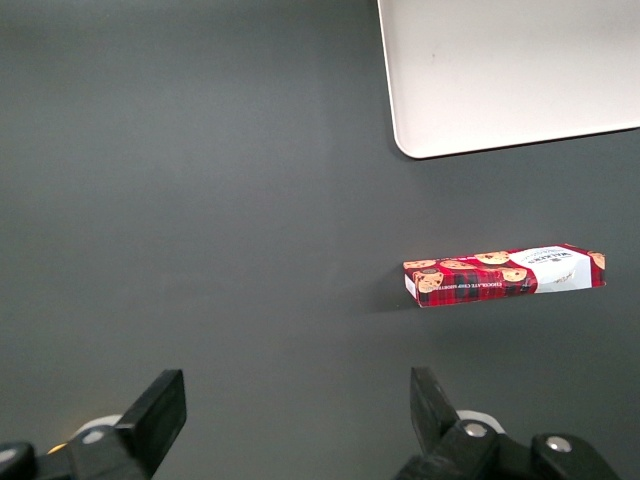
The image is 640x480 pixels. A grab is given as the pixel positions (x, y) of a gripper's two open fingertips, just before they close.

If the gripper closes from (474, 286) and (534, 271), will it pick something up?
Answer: No

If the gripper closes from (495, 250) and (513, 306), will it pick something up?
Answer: Yes

